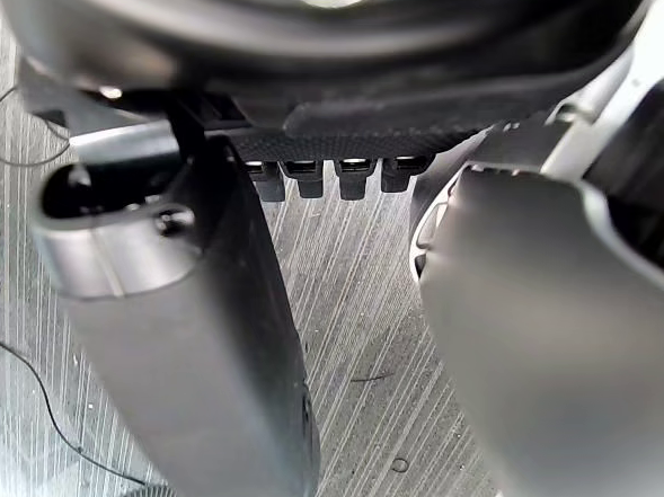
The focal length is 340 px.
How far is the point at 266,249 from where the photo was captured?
6.8 cm

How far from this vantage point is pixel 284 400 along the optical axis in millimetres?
64

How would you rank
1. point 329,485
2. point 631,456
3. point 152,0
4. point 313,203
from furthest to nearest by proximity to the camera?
point 329,485 → point 313,203 → point 631,456 → point 152,0

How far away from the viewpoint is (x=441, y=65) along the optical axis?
4.6 centimetres

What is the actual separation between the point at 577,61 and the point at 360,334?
0.681 metres

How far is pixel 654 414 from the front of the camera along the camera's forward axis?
0.082m

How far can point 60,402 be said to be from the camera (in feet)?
2.715

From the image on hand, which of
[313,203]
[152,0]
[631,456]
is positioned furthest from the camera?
[313,203]

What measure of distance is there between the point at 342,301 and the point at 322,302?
39 mm

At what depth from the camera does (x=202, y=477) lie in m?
0.059

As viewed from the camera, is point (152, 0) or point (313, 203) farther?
point (313, 203)

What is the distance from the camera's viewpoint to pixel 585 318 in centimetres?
10.2

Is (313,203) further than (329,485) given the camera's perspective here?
No

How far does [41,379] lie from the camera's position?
815 mm

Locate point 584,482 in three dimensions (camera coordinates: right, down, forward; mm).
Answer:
(68, 63, 90)

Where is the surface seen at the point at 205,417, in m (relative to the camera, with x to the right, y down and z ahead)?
(-0.020, 0.027, 0.053)

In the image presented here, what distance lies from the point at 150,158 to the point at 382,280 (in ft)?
2.057

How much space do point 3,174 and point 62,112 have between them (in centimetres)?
89.0

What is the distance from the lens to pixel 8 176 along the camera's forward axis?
674 mm

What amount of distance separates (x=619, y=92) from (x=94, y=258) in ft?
0.481

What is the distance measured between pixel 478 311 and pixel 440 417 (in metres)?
0.697

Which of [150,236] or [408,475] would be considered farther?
[408,475]

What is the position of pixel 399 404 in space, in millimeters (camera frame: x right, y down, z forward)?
(146, 337, 731)
